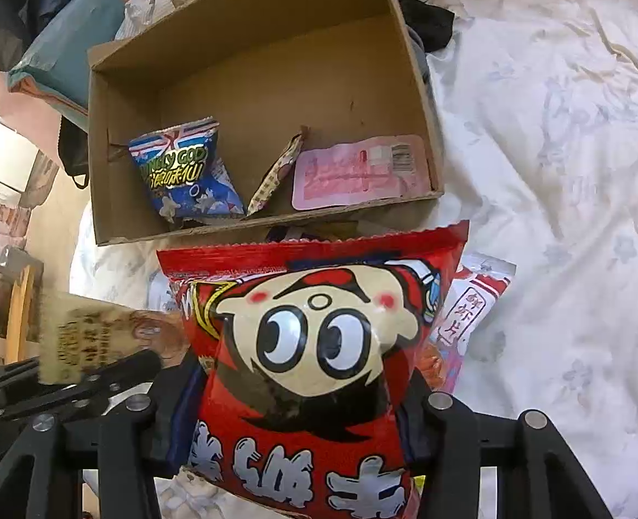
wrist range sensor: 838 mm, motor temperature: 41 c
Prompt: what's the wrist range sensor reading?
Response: the wrist range sensor reads 838 mm.

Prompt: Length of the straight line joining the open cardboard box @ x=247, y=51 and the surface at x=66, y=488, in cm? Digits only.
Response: 35.2

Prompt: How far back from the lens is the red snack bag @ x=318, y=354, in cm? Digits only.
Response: 6.9

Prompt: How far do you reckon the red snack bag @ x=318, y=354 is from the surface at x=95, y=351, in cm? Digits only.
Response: 16.3

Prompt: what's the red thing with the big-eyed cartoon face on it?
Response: a snack bag

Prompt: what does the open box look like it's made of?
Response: it looks like it's made of brown cardboard.

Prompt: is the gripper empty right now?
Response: no, it's holding something

